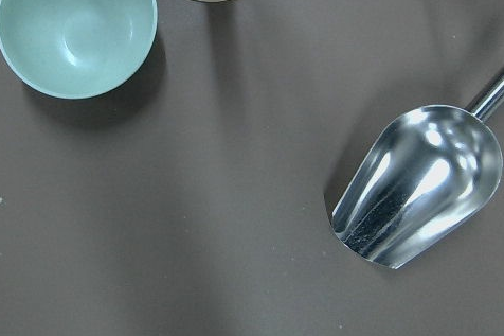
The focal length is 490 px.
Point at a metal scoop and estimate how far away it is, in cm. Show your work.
Position in the image: (431, 169)
Opposite edges: (414, 109), (483, 206)
Size in the image = √((483 − 414)² + (206 − 109)²) = 119 px
Physical size ≈ 9.4 cm
Depth = focal length × physical size / size in the image = 490 × 9.4 / 119 = 38.7 cm
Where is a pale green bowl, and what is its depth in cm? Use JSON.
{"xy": [76, 15], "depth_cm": 44.8}
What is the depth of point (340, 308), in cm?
42.5
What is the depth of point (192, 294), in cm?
43.4
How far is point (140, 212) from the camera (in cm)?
44.2
